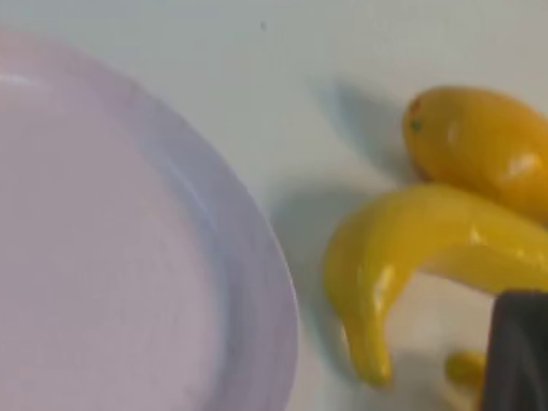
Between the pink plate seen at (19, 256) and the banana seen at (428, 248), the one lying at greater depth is the banana.
